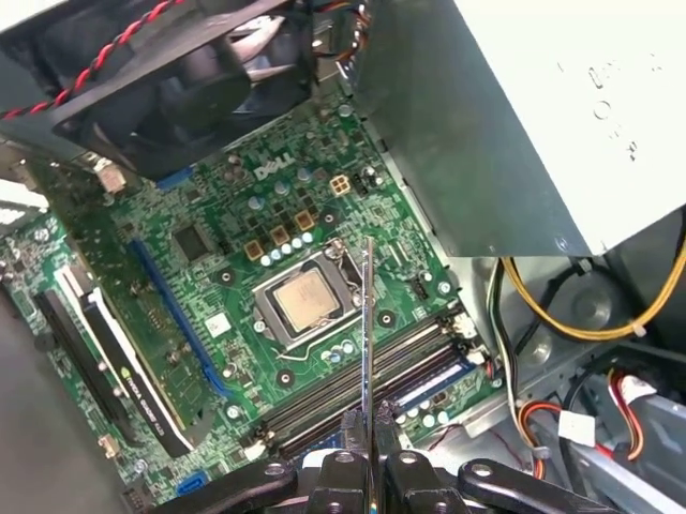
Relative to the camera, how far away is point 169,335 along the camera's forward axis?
236 mm

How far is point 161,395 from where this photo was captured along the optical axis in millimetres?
197

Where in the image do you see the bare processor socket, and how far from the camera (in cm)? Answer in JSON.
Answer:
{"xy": [301, 303], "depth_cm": 26.6}

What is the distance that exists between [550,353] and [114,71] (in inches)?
11.78

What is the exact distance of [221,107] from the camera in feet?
0.583

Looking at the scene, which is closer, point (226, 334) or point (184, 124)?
point (184, 124)

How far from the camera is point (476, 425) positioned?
28.7 centimetres

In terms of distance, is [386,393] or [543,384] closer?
[386,393]

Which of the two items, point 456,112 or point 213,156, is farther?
point 213,156

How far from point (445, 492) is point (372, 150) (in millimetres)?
221

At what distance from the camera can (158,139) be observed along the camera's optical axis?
0.186 m

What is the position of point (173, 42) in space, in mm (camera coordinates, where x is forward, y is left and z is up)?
(126, 50, 66)

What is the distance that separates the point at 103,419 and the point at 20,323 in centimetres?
7.8

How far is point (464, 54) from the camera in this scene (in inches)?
5.75

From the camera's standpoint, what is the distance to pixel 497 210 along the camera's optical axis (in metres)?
0.186

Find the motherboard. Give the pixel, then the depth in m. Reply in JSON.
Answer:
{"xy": [248, 214], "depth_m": 0.270}

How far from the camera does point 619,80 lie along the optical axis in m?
0.139

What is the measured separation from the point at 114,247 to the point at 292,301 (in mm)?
105

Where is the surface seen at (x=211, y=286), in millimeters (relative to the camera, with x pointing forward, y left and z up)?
(268, 82, -15)
